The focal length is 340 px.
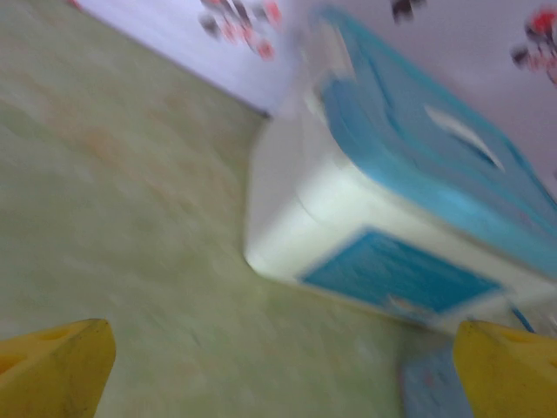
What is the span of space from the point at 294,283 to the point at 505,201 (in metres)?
0.189

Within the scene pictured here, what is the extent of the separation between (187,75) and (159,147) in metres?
0.159

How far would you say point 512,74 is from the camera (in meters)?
0.468

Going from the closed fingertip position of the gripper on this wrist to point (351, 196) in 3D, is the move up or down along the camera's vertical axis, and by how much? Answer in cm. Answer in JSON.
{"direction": "up", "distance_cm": 3.8}

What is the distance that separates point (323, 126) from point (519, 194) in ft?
0.644

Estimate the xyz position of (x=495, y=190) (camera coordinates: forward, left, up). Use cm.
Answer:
(25.9, -16.6, 1.4)

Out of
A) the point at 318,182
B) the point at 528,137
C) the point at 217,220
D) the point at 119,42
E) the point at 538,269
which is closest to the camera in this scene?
the point at 318,182

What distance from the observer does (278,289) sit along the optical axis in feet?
1.075

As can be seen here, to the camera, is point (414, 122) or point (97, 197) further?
point (97, 197)

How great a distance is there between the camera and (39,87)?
314 mm

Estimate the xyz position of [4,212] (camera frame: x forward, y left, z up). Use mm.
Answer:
(234, 190, -3)

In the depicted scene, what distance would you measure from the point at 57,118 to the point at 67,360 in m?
0.296

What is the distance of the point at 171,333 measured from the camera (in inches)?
9.78

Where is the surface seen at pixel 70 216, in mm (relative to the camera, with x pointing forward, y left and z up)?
(259, 158, -6)

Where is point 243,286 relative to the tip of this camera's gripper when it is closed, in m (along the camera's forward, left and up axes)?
(0.212, 0.033, -0.040)

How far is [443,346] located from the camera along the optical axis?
417 mm

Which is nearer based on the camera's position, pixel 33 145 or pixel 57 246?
pixel 57 246

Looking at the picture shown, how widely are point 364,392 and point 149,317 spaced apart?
0.671 ft

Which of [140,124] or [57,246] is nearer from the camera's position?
[57,246]

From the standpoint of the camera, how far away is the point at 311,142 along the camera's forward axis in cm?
25.3

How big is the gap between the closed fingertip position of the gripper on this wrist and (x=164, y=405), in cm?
17.4

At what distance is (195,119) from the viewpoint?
41.3 cm

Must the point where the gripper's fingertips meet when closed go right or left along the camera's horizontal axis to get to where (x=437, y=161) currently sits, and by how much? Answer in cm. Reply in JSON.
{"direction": "right", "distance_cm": 10.3}

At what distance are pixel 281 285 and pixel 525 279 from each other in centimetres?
21.6

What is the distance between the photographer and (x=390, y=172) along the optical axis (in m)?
0.194

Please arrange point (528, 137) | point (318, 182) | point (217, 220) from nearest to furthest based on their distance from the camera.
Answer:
point (318, 182) → point (217, 220) → point (528, 137)

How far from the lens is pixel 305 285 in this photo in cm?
33.3
